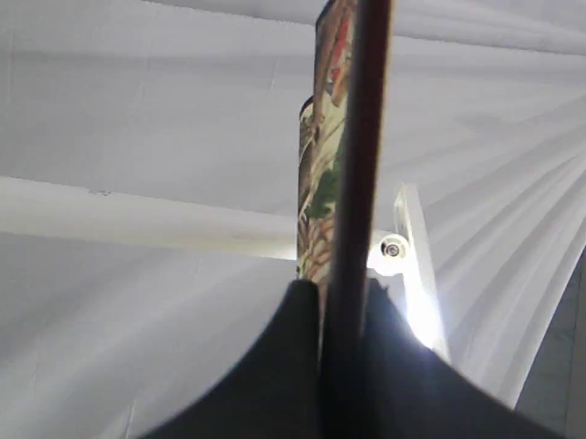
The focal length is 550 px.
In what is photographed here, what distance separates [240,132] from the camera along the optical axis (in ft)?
3.623

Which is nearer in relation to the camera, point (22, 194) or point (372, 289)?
point (372, 289)

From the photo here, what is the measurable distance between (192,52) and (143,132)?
0.184m

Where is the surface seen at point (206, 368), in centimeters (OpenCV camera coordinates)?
(-18.9, 32.8, 125.1)

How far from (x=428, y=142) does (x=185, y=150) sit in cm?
51.1

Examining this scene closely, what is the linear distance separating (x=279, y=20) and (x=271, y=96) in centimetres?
14.6

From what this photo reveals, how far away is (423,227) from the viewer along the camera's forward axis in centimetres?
33.5

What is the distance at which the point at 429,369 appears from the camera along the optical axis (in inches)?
3.15

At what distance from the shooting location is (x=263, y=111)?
1.096 m

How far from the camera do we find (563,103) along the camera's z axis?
1.171 meters

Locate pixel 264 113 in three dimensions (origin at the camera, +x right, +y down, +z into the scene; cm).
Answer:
(-5.7, -21.4, 109.7)

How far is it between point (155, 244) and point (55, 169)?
85.9cm

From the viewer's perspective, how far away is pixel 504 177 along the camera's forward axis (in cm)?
119.6

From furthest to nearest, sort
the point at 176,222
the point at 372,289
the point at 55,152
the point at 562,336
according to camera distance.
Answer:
the point at 562,336, the point at 55,152, the point at 176,222, the point at 372,289

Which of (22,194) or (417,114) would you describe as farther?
(417,114)

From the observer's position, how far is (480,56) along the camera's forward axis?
1120mm

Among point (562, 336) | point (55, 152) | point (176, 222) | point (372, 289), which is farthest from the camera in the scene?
point (562, 336)

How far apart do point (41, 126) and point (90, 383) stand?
552 mm

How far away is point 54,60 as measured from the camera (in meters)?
1.061

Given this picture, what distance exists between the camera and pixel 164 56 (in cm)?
105.9

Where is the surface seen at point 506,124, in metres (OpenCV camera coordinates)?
(0.465, -0.207, 1.171)

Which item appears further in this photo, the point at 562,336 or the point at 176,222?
the point at 562,336

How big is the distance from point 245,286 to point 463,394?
1.161m
